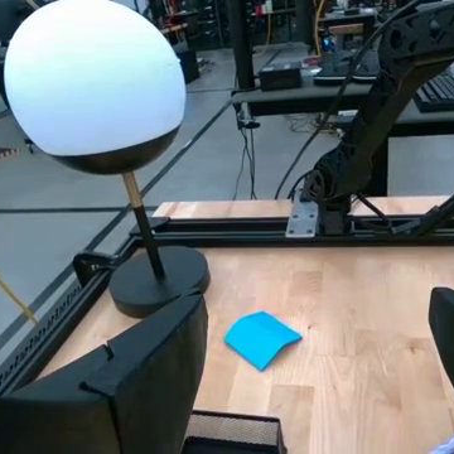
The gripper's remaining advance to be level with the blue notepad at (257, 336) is 35.9 cm.
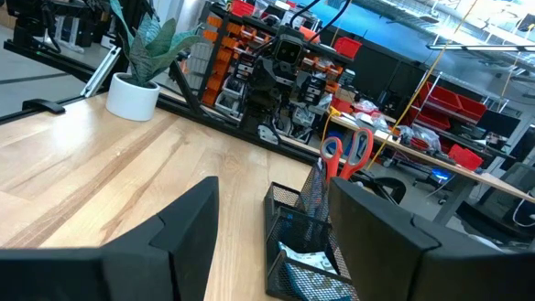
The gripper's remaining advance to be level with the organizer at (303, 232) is 23.6 cm.
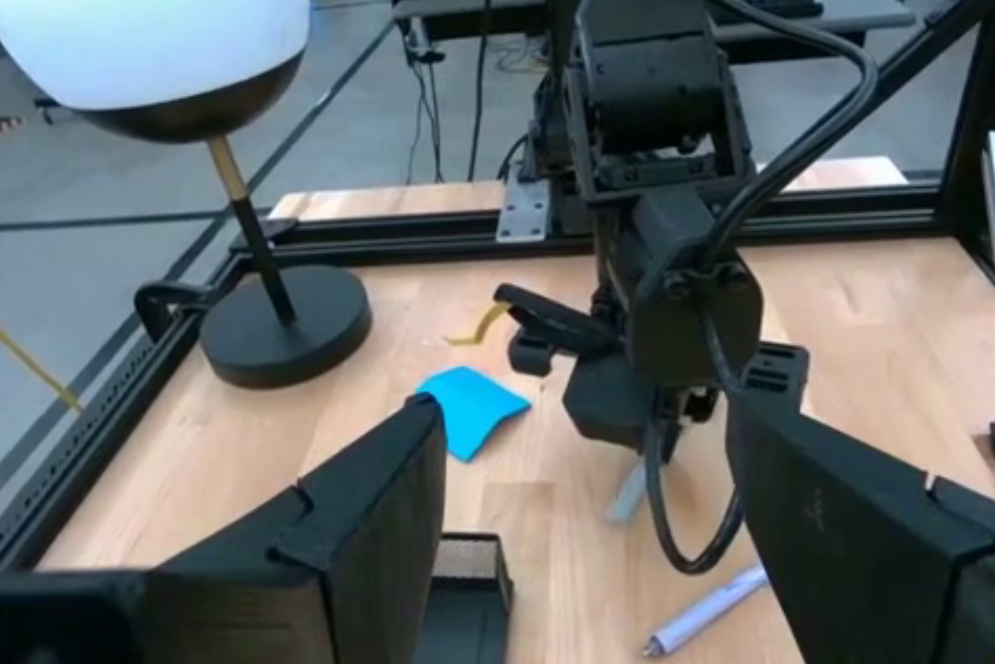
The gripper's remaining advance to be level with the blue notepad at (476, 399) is 38.3 cm.
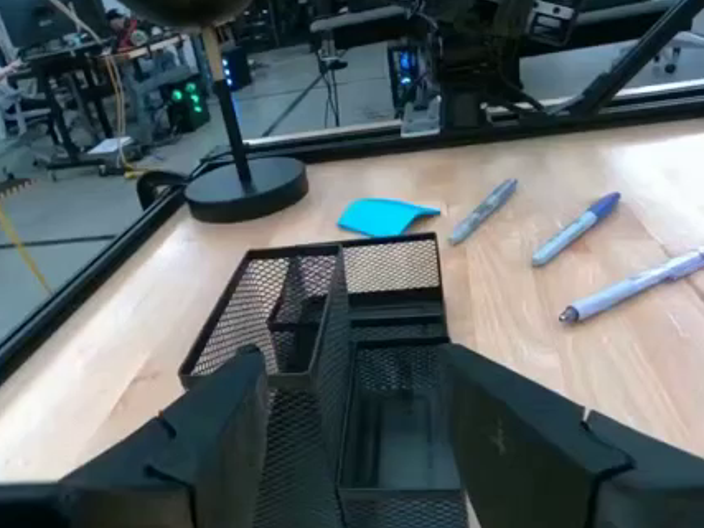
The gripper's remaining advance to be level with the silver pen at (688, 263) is 25.3 cm.
